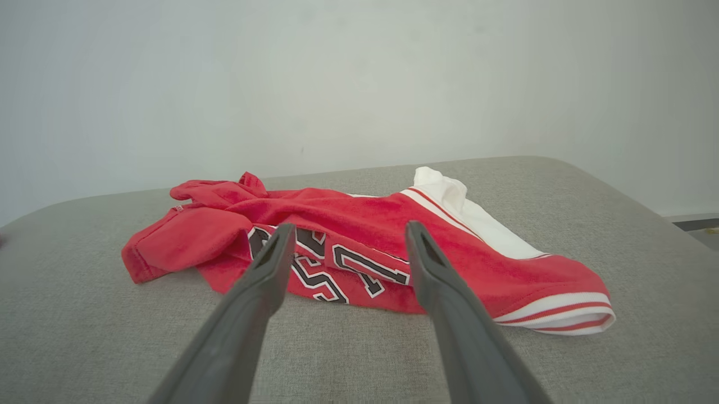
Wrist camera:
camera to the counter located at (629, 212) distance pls approx. 12.0 in
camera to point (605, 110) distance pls approx. 22.5 in
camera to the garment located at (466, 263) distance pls approx. 8.4 in
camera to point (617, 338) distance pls approx. 7.3 in
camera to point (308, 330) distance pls approx. 8.5 in
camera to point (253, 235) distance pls approx. 9.0 in
